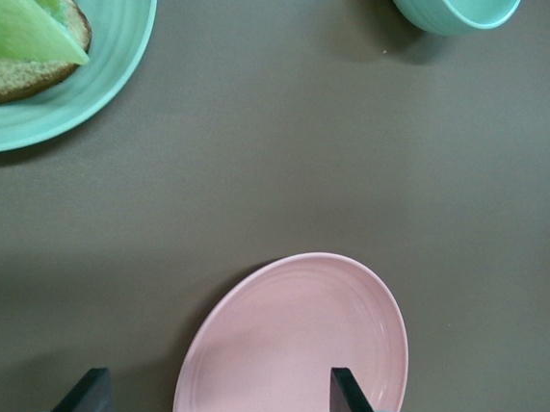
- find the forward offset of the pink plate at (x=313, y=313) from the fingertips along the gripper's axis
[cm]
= 12.3
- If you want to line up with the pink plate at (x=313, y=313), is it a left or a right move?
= right
